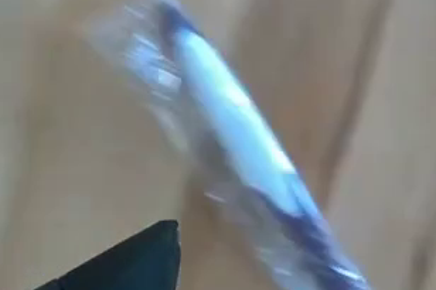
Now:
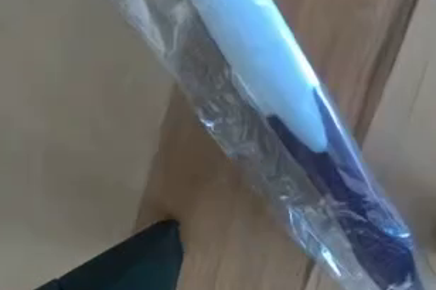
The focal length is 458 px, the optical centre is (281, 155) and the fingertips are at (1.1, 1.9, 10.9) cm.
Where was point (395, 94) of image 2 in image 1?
[349, 179]
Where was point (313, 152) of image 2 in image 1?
[289, 215]
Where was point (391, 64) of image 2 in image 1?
[341, 153]
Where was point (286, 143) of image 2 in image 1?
[271, 209]
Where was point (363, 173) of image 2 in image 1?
[326, 231]
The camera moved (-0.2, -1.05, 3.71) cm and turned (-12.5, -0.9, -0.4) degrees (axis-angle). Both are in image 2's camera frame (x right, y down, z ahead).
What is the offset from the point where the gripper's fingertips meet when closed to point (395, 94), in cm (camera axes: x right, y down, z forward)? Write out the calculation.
Same point in image 1: (349, 179)
Lens distortion: small
Without the rotation = (349, 179) rotated by (12.5, 0.9, 0.4) degrees = (357, 79)
Shift in x = 357 - 395 = -38 px
Pixels from centre = 357 - 281 = 76 px
Depth = (focal length · move right - pixels from centre · move ahead) / shift = (458 · (-0.2) - 76 · 3.71) / (-38) = (-91.6 - 281.96) / (-38) = -373.56 / (-38) = 9.8 cm
Right of the camera = (x - centre x) · depth / focal length = (395 - 281) · 9.8 / 458 = 2.4 cm
Down from the camera = (y - centre y) · depth / focal length = (94 - 155) · 9.8 / 458 = -1.3 cm
From the fingertips = (right, down, depth) - fingertips = (2.4, -1.3, 9.8) - (1.1, 1.9, 10.9) = (1.3, -3.2, -1.1) cm
Is that point where the fingertips would close? no
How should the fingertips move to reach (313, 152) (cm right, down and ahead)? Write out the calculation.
Same point in image 1: (289, 215)
Lens distortion: small
Without the rotation = (289, 215) rotated by (12.5, 0.9, 0.4) degrees = (296, 115)
Shift in y = 115 - 152 = -37 px
Pixels from centre = 115 - 155 = -40 px
Depth = (focal length · move down - pixels from centre · move ahead) / shift = (458 · (-1.05) - (-40) · 3.71) / (-37) = (-480.9 - (-148.4)) / (-37) = -332.5 / (-37) = 9.0 cm
Right of the camera = (x - centre x) · depth / focal length = (313 - 281) · 9.0 / 458 = 0.6 cm
Down from the camera = (y - centre y) · depth / focal length = (152 - 155) · 9.0 / 458 = -0.1 cm
From the fingertips = (right, down, depth) - fingertips = (0.6, -0.1, 9.0) - (1.1, 1.9, 10.9) = (-0.5, -2.0, -1.9) cm
Is that point where the fingertips would close? no
